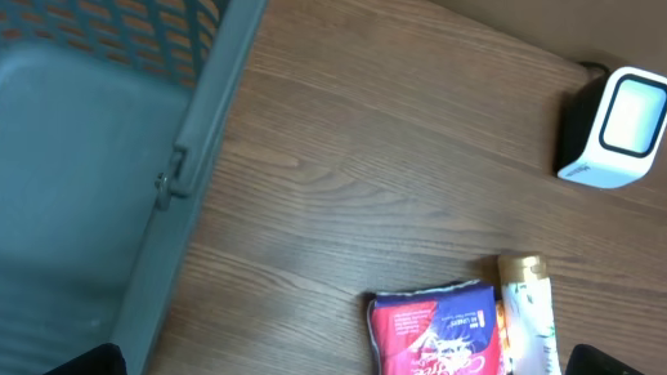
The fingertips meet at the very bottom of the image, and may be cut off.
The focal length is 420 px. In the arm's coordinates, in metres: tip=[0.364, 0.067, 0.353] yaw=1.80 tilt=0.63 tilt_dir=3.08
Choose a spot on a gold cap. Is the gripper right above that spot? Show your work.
Gold cap: pixel (523, 268)
Going straight down, the gripper lands at: (267, 300)
Gap right in the picture ≈ 0.263 m
Gap up in the picture ≈ 0.035 m
Picture right, in the arm's axes = (cos(yaw), sin(yaw)) = (cos(1.80), sin(1.80)) = (-0.227, 0.974)
Picture up, in the arm's axes = (-sin(yaw), cos(yaw)) = (-0.974, -0.227)
Move = gap right · picture right + gap up · picture up = 0.263 · (-0.227, 0.974) + 0.035 · (-0.974, -0.227) = (-0.094, 0.248) m
Goal = tip + move = (0.364, 0.067) + (-0.094, 0.248) = (0.270, 0.315) m
Length of the move = √((-0.094)² + 0.248²) = 0.265 m
Lined up (within 0.02 m)? 0.265 ≥ 0.02, so no
